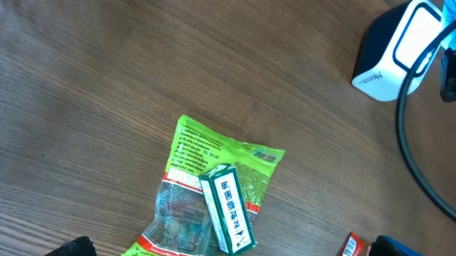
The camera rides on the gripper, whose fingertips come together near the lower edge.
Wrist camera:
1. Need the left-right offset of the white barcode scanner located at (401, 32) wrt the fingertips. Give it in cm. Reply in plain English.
Maybe 22.4 cm right.
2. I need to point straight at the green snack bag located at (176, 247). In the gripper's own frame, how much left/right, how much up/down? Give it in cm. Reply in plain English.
Go 5.8 cm left and 13.4 cm down.
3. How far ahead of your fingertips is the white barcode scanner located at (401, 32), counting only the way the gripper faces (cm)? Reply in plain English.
33.2 cm along the approach axis.
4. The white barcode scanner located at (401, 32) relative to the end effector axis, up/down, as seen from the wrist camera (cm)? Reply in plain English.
Approximately 5.7 cm up.
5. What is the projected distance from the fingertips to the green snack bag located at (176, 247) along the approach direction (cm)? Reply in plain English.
Still 13.7 cm.
